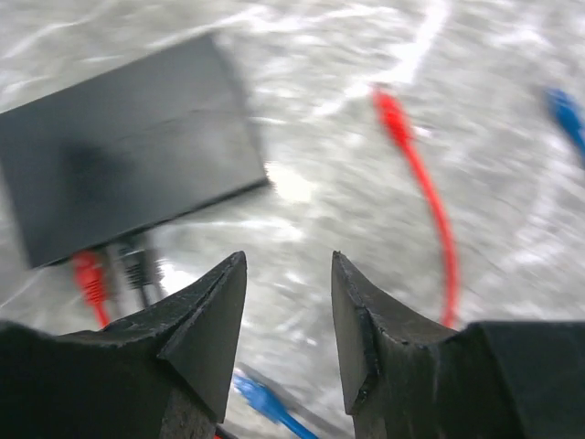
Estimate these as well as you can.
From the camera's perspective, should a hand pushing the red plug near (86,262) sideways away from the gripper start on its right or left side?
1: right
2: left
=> 1
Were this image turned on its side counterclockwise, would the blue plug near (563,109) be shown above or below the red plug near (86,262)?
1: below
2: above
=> 2
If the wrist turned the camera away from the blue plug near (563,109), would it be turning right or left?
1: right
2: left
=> 2
